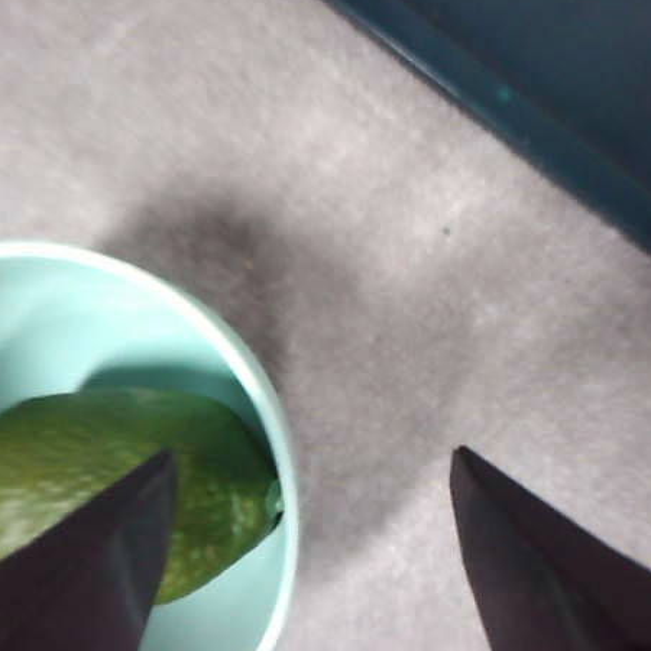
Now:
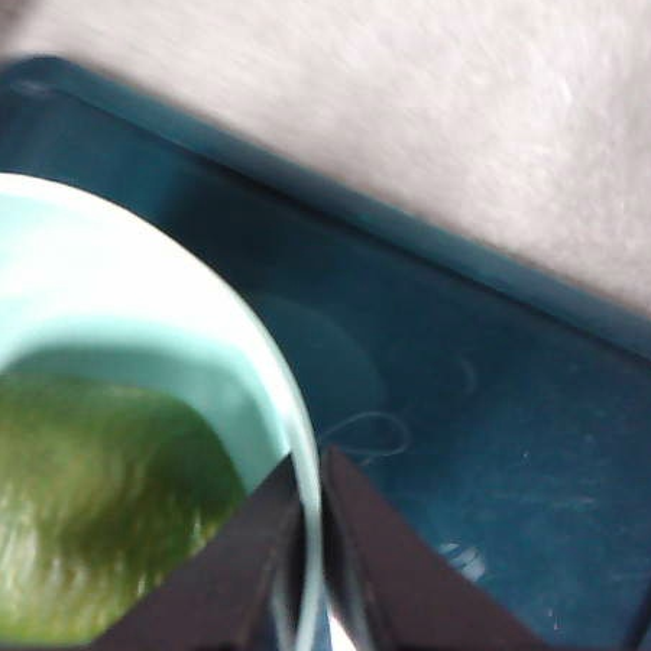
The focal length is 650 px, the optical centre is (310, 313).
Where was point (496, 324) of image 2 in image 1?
out of view
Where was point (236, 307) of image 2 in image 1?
moved
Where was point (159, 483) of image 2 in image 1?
moved
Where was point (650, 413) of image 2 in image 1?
out of view
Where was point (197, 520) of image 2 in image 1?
moved
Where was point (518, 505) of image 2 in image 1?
out of view
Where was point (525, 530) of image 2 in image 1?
out of view
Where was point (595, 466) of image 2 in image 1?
out of view
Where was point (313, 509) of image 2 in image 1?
moved
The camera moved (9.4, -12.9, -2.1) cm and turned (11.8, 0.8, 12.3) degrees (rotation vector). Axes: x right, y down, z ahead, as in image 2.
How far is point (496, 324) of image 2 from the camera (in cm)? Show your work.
Match in image 1: out of view, so can't triangulate
Depth by eye ~ 19.4 cm
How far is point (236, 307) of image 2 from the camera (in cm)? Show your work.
Match in image 1: it moved, so can't triangulate
Depth by eye ~ 10.3 cm
